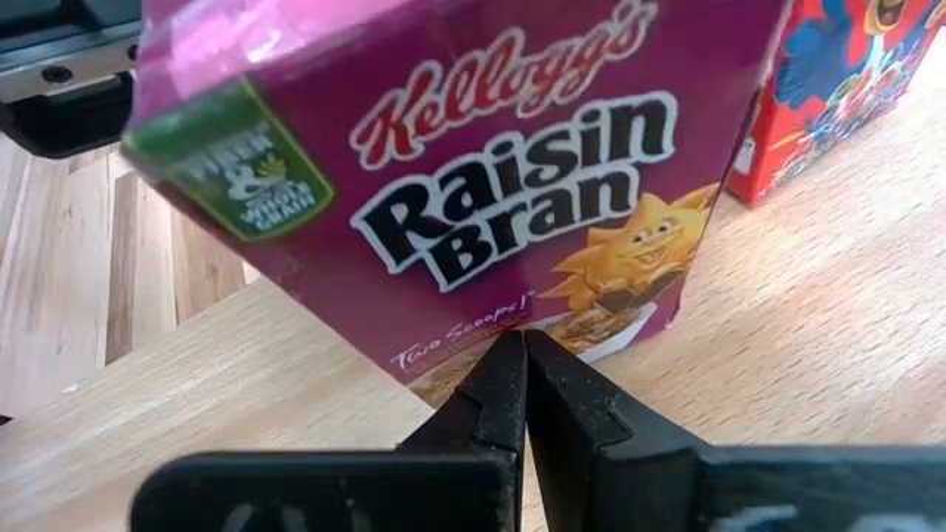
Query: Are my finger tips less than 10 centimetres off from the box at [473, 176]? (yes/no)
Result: Yes.
